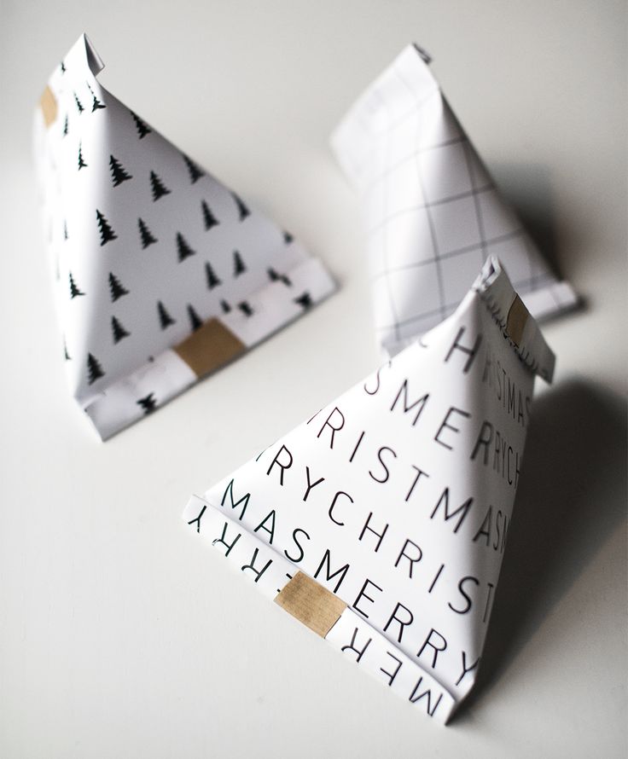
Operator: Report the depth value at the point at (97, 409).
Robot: Around 40.6 cm.
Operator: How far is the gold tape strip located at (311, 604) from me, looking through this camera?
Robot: I'd say 35.1 cm.
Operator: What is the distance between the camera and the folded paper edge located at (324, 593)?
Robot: Its depth is about 34.9 cm.
